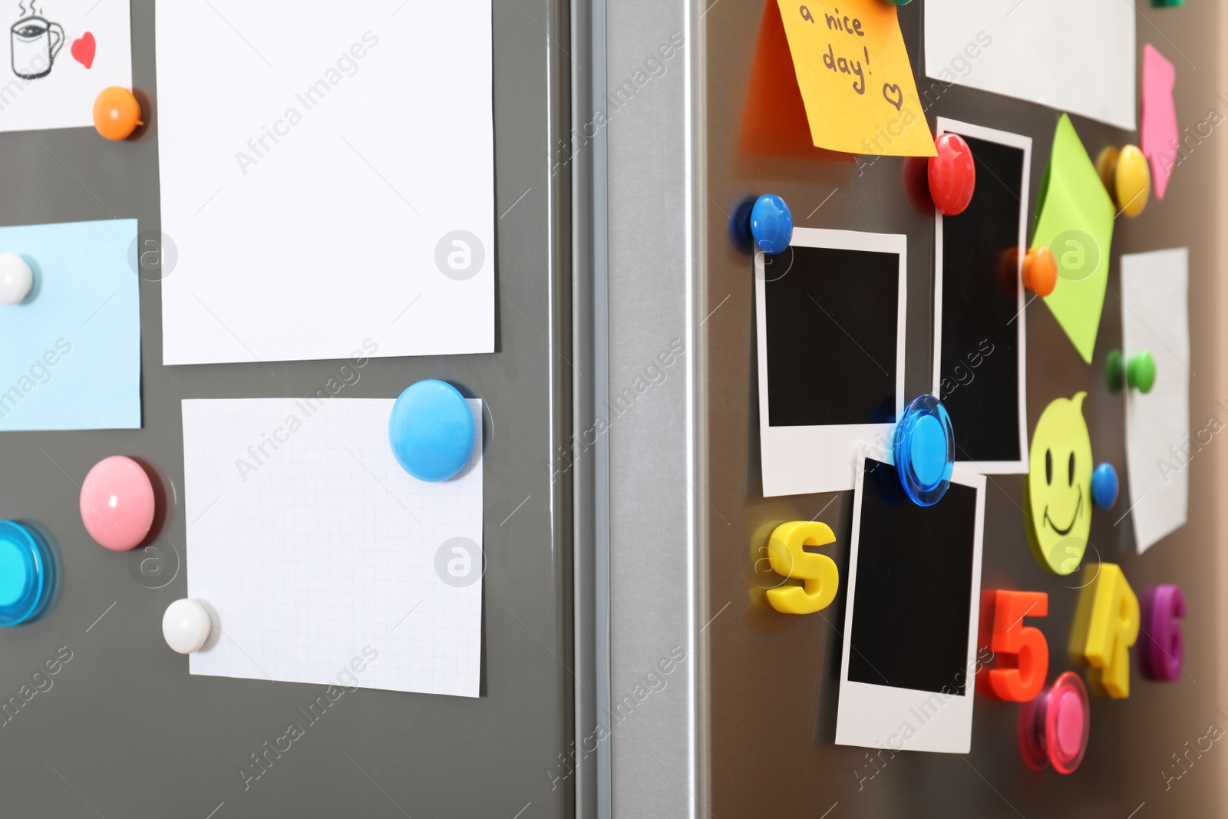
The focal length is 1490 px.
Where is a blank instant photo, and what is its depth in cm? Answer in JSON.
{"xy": [985, 306], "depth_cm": 58.4}
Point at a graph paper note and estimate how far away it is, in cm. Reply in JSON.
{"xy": [331, 548], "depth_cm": 52.9}
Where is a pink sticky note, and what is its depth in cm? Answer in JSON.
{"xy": [1158, 117], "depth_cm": 70.0}
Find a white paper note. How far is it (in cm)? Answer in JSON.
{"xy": [1168, 393], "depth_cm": 70.8}
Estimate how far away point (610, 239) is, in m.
0.502
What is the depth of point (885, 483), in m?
0.539
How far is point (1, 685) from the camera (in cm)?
58.0
